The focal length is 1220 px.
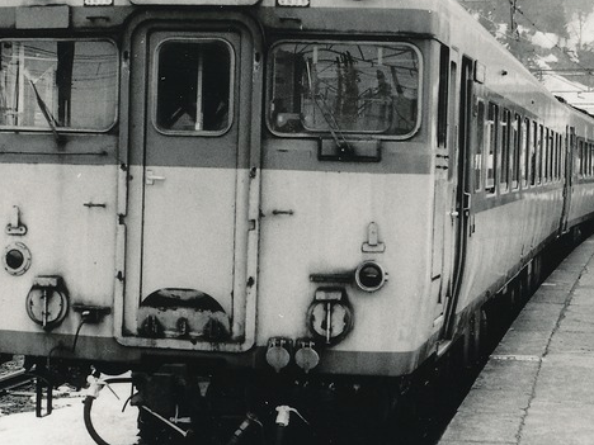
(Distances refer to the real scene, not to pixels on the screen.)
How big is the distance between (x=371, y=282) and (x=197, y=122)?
1.29 m

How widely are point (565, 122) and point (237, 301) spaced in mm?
13707

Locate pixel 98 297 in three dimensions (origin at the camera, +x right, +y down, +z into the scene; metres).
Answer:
(-1.08, 0.41, 6.67)

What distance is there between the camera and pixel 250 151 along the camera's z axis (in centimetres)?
653

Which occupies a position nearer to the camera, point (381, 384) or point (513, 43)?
point (381, 384)

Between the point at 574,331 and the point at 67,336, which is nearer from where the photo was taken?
the point at 67,336

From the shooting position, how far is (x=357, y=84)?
6.55m

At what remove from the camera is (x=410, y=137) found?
21.5 ft

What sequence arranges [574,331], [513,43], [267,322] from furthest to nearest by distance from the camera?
[513,43] → [574,331] → [267,322]

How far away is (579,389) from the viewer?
920 centimetres

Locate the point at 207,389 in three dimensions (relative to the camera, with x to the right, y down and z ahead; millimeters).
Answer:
(-489, 916, 6663)

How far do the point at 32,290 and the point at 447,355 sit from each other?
367 cm

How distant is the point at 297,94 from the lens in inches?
259

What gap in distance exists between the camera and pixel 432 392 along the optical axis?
9.72 m

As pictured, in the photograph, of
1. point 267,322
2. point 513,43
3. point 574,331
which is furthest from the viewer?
point 513,43

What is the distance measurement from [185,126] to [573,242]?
1953 cm

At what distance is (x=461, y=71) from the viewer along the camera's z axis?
769 centimetres

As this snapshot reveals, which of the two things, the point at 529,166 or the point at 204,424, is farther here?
the point at 529,166

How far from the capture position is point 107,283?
6.65 meters

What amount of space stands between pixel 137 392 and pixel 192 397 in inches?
13.1

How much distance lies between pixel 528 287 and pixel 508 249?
200 inches

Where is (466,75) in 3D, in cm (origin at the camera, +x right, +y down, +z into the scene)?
(112, -97, 798)

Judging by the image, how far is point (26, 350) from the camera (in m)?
6.80
